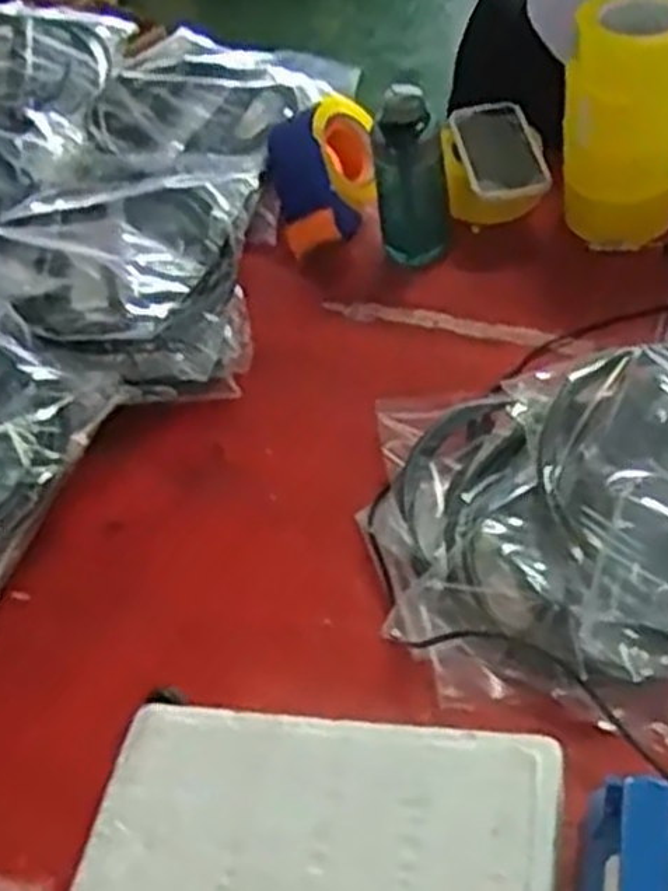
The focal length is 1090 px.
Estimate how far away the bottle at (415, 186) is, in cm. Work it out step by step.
Opposite edges: (400, 82), (419, 267)
True size ≈ 18.9 cm
Apparent size = √((419 − 400)² + (267 − 82)²) = 186 px
Depth = focal length × true size / apparent size = 1090 × 18.9 / 186 = 110.8 cm
